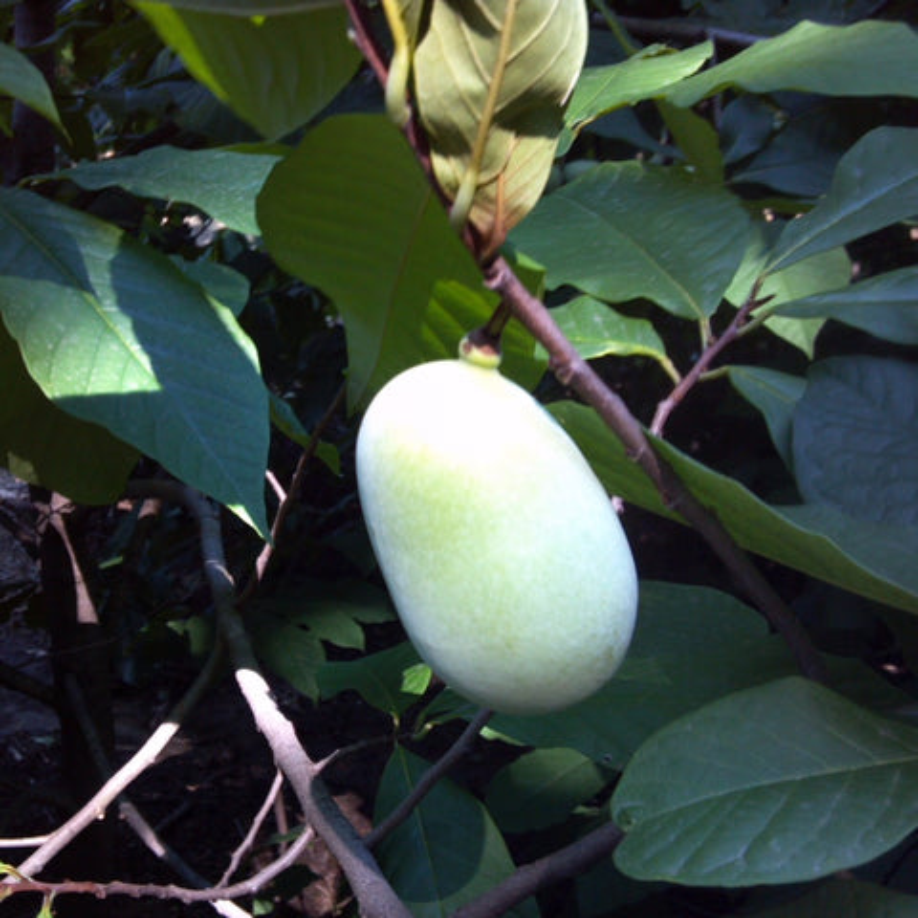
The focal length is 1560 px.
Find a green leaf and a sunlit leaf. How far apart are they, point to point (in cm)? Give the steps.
Green leaf: at (676, 674), depth ≈ 54.9 cm
Sunlit leaf: at (366, 241), depth ≈ 45.5 cm
Difference across the image ≈ 17.3 cm
Depth difference = 54.9 − 45.5 = 9.4 cm
Total distance = √(difference across the image² + depth difference²) = √(17.3² + 9.4²) = 19.7 cm
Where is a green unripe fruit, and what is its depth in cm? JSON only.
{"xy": [496, 538], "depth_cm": 38.9}
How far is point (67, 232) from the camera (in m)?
0.579
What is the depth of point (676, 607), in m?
0.582
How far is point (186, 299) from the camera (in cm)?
55.1
